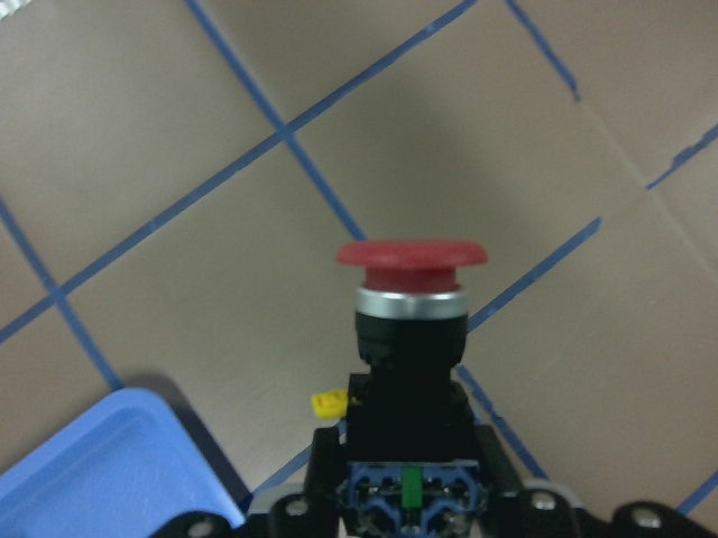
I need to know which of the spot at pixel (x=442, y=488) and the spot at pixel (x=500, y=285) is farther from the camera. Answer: the spot at pixel (x=500, y=285)
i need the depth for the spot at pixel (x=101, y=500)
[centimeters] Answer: 43.3 cm
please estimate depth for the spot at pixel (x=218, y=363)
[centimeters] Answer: 45.0 cm
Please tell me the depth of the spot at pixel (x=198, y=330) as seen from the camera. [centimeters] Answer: 45.2 cm
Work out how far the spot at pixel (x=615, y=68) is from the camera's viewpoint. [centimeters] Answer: 49.3 cm
